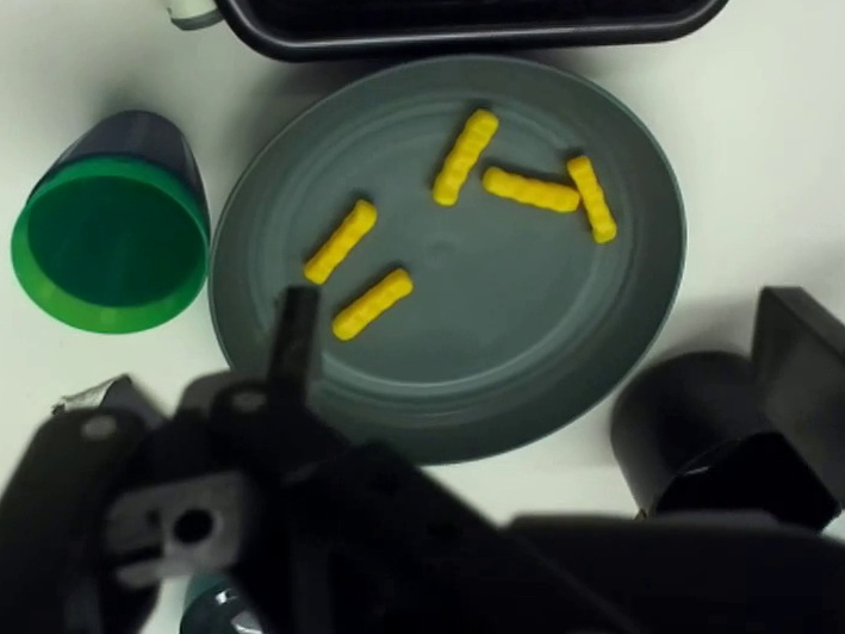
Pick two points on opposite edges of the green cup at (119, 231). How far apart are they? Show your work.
Real size ≈ 8.6 cm
Opposite edges: (58, 158), (184, 309)
Size in the image = sqrt((184 - 58)^2 + (309 - 158)^2) = 197 px
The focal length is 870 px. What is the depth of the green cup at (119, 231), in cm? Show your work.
Distance from the camera = focal length * real size / size in the image = 870 * 8.6 / 197 = 38.0 cm
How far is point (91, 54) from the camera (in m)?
0.42
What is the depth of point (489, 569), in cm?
7.9
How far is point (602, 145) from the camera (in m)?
0.45
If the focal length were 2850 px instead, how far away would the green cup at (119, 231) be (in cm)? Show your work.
Distance from the camera = focal length * real size / size in the image = 2850 * 8.6 / 197 = 124.4 cm
